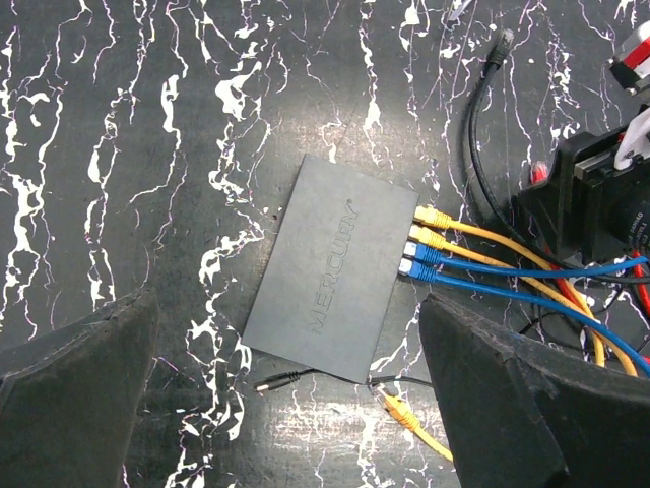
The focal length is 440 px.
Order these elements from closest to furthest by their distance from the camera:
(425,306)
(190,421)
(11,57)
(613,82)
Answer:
(425,306)
(190,421)
(11,57)
(613,82)

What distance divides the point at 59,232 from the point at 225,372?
0.17 metres

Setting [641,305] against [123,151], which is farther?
[641,305]

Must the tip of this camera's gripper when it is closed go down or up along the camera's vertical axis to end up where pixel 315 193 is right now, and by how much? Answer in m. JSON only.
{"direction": "up", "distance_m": 0.059}

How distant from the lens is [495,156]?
1.340 feet

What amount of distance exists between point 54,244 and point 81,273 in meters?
0.03

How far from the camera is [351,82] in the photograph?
39.8 centimetres

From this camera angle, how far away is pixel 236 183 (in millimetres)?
366

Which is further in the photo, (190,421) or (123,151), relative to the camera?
(123,151)

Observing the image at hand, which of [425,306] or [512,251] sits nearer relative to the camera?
[425,306]

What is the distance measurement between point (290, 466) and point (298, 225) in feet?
0.61

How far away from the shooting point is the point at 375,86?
1.315 feet

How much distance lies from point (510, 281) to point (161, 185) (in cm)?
30.8

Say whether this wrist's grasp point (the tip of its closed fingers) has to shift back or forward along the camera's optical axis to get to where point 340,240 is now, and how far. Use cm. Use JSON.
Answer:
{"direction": "forward", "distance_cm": 19.8}

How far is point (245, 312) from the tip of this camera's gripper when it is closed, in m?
0.21

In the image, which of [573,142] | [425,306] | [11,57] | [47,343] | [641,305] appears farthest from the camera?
[641,305]

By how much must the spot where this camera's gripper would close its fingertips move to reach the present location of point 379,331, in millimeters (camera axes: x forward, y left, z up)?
(191, -54, -48)

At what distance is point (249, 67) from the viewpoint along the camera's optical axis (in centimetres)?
38.5

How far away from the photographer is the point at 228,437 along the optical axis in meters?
0.33

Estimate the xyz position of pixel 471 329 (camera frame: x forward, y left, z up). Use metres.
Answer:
(0.111, -0.036, -0.021)

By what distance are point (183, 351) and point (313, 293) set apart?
112 mm

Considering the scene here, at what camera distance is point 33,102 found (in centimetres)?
35.0

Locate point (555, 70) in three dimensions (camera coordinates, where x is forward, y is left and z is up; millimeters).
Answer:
(434, -219, 166)

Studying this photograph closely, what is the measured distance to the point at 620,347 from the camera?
0.35m

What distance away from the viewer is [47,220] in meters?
0.34

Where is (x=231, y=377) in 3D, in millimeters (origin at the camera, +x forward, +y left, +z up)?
(340, 74, -105)

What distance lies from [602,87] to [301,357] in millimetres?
385
